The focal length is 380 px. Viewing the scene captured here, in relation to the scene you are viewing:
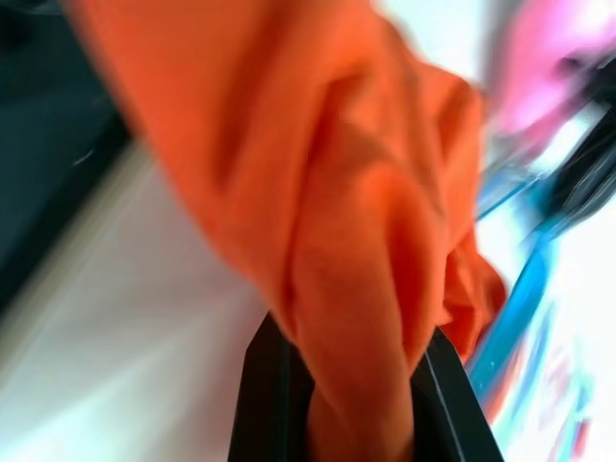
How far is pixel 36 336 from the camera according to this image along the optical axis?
0.099m

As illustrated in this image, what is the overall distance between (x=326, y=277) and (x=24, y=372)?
0.091 metres

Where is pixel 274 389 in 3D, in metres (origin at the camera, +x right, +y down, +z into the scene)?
(-0.004, 0.025, 0.059)

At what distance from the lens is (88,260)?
4.18 inches

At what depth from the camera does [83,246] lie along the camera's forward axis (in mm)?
107

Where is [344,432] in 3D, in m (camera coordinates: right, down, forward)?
(0.006, 0.030, 0.056)

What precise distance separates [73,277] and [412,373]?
0.302 feet

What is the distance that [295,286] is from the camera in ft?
0.199

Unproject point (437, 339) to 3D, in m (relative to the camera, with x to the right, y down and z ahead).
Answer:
(0.023, 0.019, 0.065)

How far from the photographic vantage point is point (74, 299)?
0.343 ft

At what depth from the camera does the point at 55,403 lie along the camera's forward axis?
4.07 inches

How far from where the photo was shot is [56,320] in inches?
4.01

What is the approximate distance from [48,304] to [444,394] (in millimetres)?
101

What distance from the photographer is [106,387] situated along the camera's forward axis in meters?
0.111

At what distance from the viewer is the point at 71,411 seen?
0.106m
